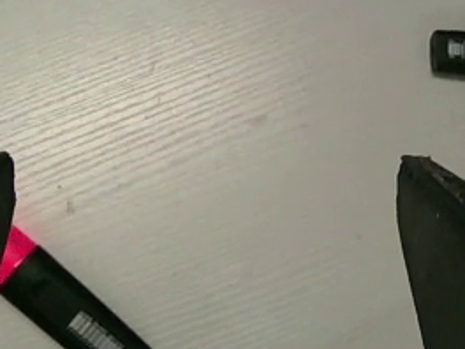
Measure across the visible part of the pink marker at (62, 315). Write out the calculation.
Actual size ≈ 2.5 cm
Edge pixels: (47, 332), (86, 289)
Apparent size = √((86 - 47)² + (332 - 289)²) = 58 px
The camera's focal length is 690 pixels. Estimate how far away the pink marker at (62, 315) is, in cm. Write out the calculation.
Distance = focal length × actual size / apparent size = 690 × 2.5 / 58 = 29.7 cm
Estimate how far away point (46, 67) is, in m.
0.35
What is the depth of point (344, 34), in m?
0.37
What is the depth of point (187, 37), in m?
0.36
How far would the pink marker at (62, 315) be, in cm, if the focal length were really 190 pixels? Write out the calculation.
Distance = focal length × actual size / apparent size = 190 × 2.5 / 58 = 8.2 cm
